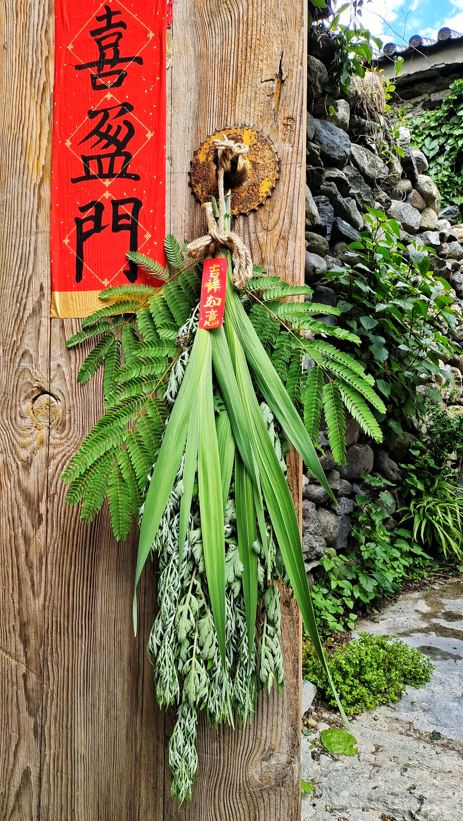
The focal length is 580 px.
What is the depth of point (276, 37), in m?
0.690
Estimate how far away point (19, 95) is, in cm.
77.9
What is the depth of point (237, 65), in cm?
69.9
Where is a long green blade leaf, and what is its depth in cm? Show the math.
Pixel: (277, 505)
Endpoints: (228, 321), (350, 732)
Size in the image = sqrt((350 - 228)^2 + (732 - 321)^2) = 429 px
True size ≈ 41.4 cm
Depth = focal length * true size / size in the image = 580 * 41.4 / 429 = 56.0 cm
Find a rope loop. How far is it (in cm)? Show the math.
Pixel: (219, 231)
Endpoints: (222, 134), (237, 287)
Size in the image = sqrt((237 - 222)^2 + (287 - 134)^2) = 154 px
True size ≈ 16.4 cm
Depth = focal length * true size / size in the image = 580 * 16.4 / 154 = 61.8 cm
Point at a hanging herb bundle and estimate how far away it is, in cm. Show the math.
Pixel: (215, 466)
Endpoints: (186, 796), (220, 146)
Size in the image = sqrt((220 - 186)^2 + (796 - 146)^2) = 651 px
True size ≈ 65.8 cm
Depth = focal length * true size / size in the image = 580 * 65.8 / 651 = 58.6 cm
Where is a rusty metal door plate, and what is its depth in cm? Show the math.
Pixel: (241, 174)
Endpoints: (190, 177), (278, 164)
Size in the image = sqrt((278 - 190)^2 + (177 - 164)^2) = 89 px
True size ≈ 10.5 cm
Depth = focal length * true size / size in the image = 580 * 10.5 / 89 = 68.4 cm
